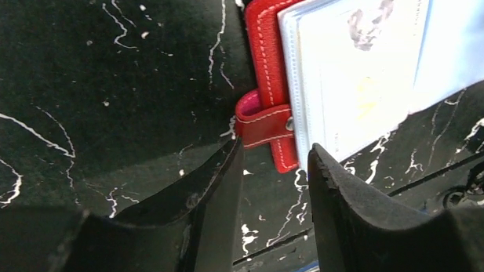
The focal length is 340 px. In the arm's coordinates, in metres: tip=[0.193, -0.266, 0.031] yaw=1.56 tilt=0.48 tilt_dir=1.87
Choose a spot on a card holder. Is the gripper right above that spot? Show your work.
Card holder: at (264, 121)
Spot straight below the gripper: (268, 138)
Offset right in the picture: about -0.001 m
Offset up in the picture: about 0.012 m
Picture right, in the arm's axes = (cos(yaw), sin(yaw)) = (cos(1.56), sin(1.56)) = (0.011, 1.000)
Picture up, in the arm's axes = (-sin(yaw), cos(yaw)) = (-1.000, 0.011)
Move = offset right * picture right + offset up * picture up = -0.001 * (0.011, 1.000) + 0.012 * (-1.000, 0.011) = (-0.012, -0.001) m
New position = tip + move = (0.193, -0.266) + (-0.012, -0.001) = (0.181, -0.267) m
Length of the move = sqrt((-0.012)^2 + (-0.001)^2) = 0.012 m
Lined up (within 0.02 m)? 0.012 < 0.02, so yes
